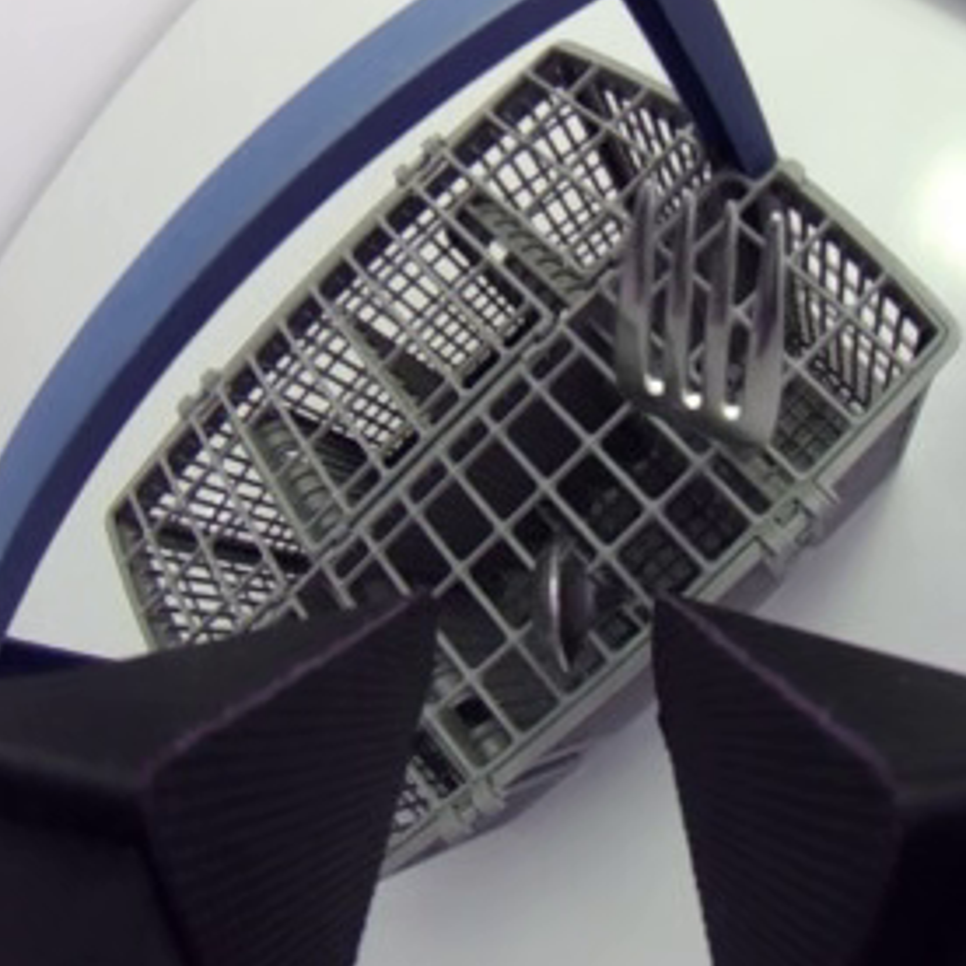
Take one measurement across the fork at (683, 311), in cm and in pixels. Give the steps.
Physical size ≈ 3.8 cm
Opposite edges: (617, 307), (781, 318)
Size in pixels = √((781 - 617)² + (318 - 307)²) = 164 px
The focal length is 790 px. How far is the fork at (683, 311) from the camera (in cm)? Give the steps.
Depth = focal length · physical size / size in pixels = 790 · 3.8 / 164 = 18.3 cm
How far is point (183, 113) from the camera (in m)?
0.486
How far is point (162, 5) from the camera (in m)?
0.533
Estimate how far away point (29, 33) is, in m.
0.461
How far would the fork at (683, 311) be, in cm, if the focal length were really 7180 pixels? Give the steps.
Depth = focal length · physical size / size in pixels = 7180 · 3.8 / 164 = 166.4 cm
